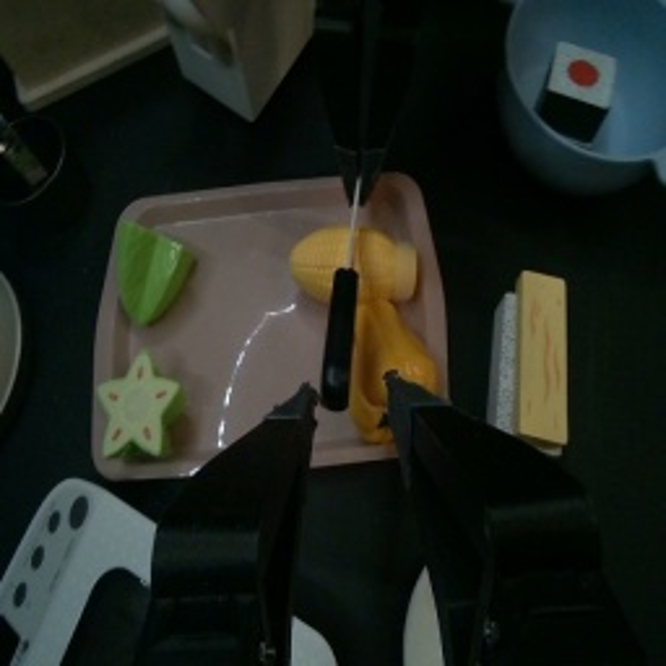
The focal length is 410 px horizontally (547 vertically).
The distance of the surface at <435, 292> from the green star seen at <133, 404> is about 18.7cm.
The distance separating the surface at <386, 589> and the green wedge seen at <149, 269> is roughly 20.0cm.
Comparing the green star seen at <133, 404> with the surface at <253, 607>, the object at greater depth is the green star seen at <133, 404>.
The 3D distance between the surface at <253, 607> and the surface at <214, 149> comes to 28.8cm.
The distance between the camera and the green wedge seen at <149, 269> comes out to 25.0cm.
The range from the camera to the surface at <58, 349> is 27.1cm.
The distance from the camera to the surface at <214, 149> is 30.9cm.
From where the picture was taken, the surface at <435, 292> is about 26.2cm away.
